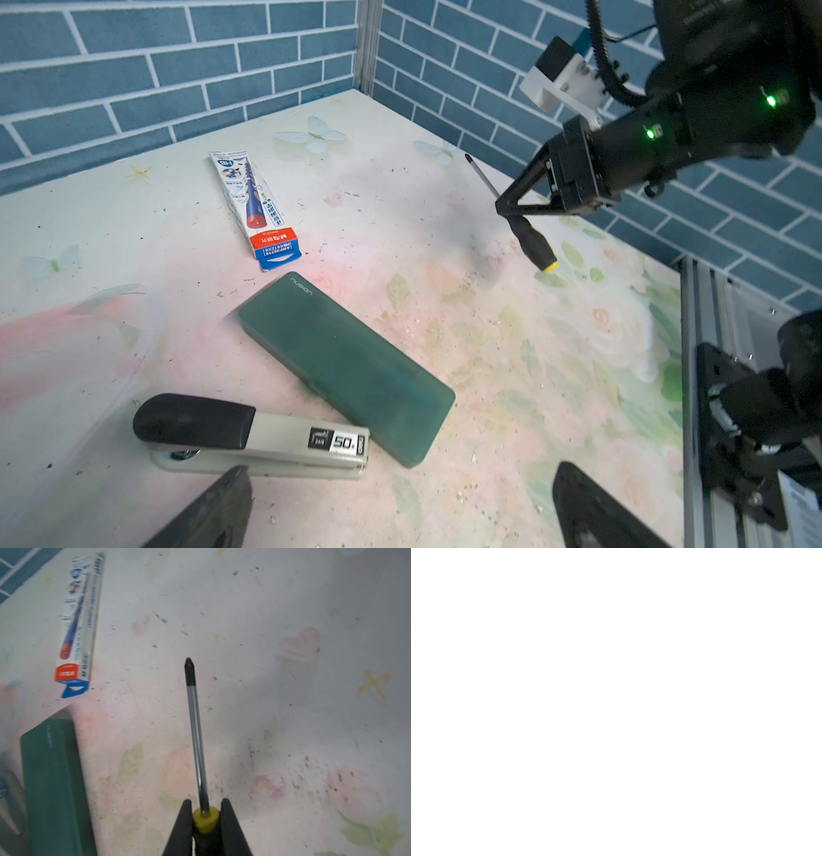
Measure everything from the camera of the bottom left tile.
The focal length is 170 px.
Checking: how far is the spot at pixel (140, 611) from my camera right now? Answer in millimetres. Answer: Roughly 237 mm.
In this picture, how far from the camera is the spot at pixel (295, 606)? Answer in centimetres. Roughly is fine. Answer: Looks like 18 cm.
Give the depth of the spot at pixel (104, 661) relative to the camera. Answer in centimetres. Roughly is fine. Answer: The camera is 24 cm from the spot at pixel (104, 661).
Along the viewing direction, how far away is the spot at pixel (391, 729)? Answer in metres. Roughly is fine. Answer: Roughly 0.14 m.
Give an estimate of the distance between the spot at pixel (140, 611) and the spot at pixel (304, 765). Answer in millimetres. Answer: Estimated: 258 mm.
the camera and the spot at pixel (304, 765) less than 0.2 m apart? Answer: yes
